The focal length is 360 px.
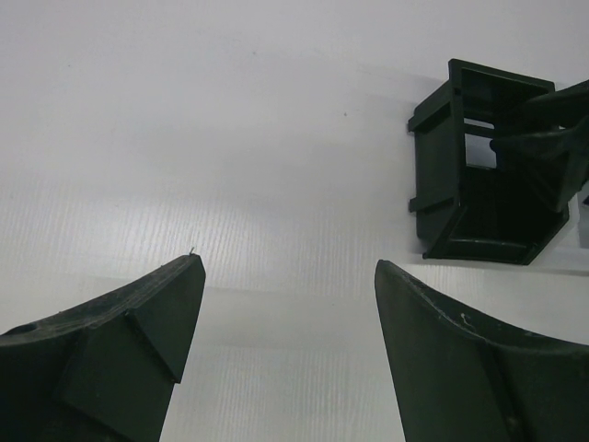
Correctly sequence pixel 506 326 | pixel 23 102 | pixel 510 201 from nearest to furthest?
pixel 506 326, pixel 23 102, pixel 510 201

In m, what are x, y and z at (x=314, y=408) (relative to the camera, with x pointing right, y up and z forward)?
(0.014, -0.162, 0.315)

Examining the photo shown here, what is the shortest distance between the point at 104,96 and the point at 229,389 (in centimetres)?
27.8

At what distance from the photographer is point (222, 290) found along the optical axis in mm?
313

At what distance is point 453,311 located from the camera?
0.289 ft

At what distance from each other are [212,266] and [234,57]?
0.677ft

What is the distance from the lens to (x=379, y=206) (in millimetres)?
365

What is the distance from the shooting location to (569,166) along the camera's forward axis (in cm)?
24.1

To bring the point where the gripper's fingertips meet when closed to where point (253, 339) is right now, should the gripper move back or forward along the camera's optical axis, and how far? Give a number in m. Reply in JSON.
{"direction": "forward", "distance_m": 0.163}

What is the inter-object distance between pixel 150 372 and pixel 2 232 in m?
0.266

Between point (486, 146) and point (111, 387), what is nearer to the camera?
point (111, 387)

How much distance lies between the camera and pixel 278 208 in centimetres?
33.9

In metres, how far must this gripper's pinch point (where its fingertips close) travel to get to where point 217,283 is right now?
0.180

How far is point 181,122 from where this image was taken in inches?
13.01

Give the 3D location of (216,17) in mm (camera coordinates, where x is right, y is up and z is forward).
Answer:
(-82, 209, 359)

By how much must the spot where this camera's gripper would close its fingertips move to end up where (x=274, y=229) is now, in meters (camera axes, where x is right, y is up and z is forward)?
(-0.017, 0.011, 0.185)

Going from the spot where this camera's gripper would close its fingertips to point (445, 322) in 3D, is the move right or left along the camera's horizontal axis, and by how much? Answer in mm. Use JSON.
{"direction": "right", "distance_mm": 38}

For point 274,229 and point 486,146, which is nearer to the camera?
point 274,229

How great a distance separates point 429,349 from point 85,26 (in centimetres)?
39.1

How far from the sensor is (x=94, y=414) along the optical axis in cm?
7.4

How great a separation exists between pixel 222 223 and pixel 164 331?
220 mm

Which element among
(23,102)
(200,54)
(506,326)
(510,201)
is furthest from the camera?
(510,201)

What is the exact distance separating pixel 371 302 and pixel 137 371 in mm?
279

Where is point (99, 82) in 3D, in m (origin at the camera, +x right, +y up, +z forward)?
(-0.178, 0.127, 0.319)

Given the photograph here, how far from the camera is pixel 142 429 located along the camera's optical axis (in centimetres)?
9.5

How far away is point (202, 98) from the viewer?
13.35 inches

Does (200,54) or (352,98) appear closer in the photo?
(200,54)
